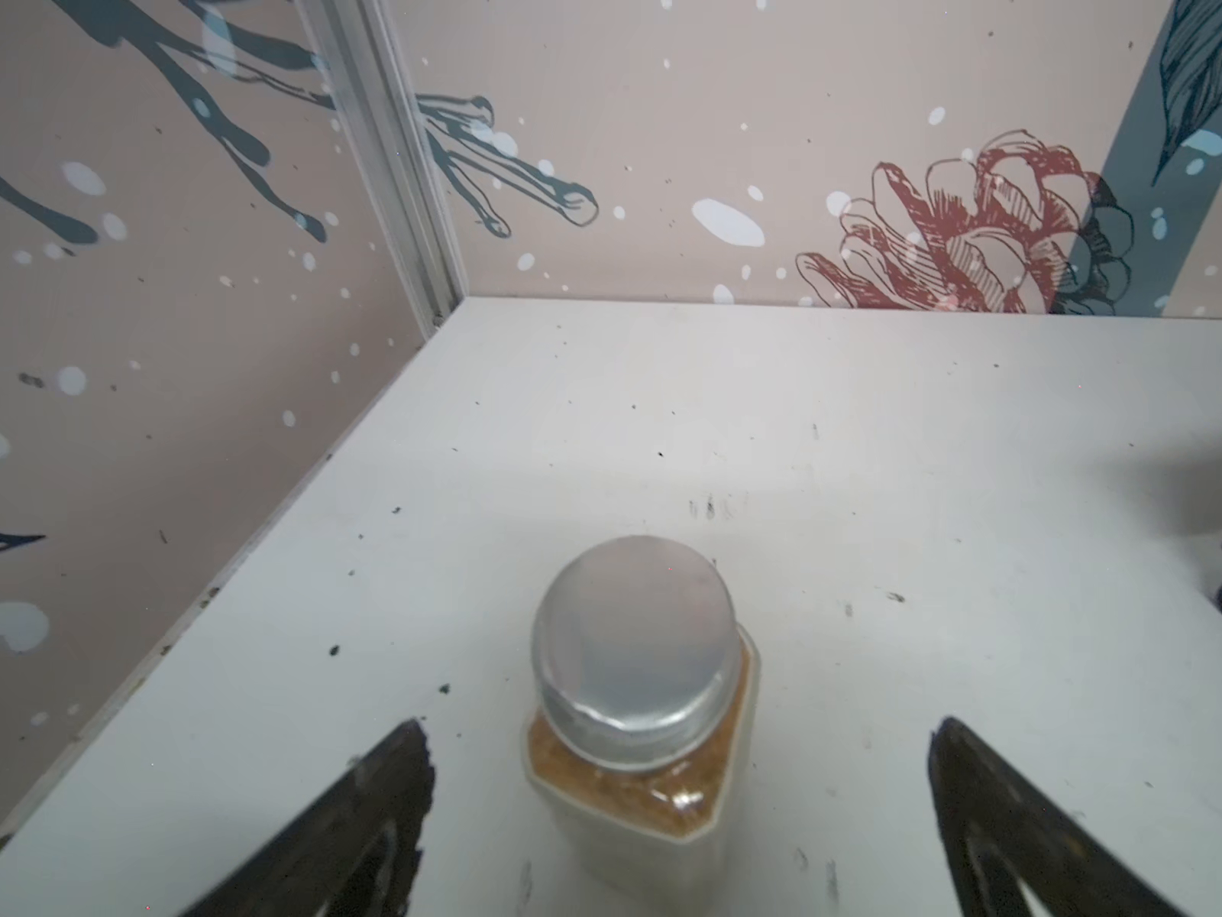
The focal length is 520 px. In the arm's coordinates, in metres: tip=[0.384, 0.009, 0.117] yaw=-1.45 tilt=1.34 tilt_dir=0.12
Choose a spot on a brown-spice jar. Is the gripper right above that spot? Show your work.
Brown-spice jar: at (640, 714)
Going straight down, the gripper lands at: (671, 745)
Error right in the picture ≈ -0.005 m
Error up in the picture ≈ 0.003 m
Picture right, in the arm's axes = (cos(yaw), sin(yaw)) = (cos(-1.45), sin(-1.45)) = (0.121, -0.993)
Picture up, in the arm's axes = (-sin(yaw), cos(yaw)) = (0.993, 0.121)
Move = error right * picture right + error up * picture up = -0.005 * (0.121, -0.993) + 0.003 * (0.993, 0.121) = (0.002, 0.005) m
Goal = tip + move = (0.384, 0.009) + (0.002, 0.005) = (0.386, 0.014) m
Distance to move = sqrt(0.002^2 + 0.005^2) = 0.005 m
Lined up (within 0.02 m)? 0.005 < 0.02, so yes
